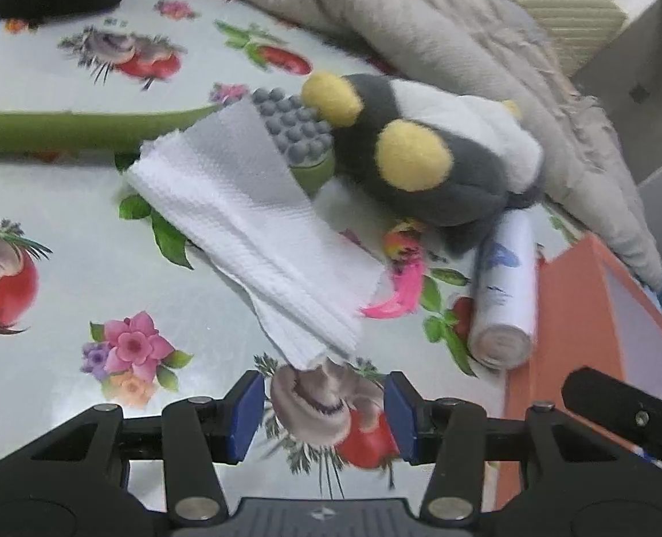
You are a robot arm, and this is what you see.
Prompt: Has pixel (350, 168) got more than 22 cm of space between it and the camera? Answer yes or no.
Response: Yes

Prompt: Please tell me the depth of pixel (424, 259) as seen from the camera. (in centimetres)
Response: 40.1

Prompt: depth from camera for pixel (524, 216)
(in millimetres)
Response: 460

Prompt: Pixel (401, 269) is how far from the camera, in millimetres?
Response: 364

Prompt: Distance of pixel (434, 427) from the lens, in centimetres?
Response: 10.2

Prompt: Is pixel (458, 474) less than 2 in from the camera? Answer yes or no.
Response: No

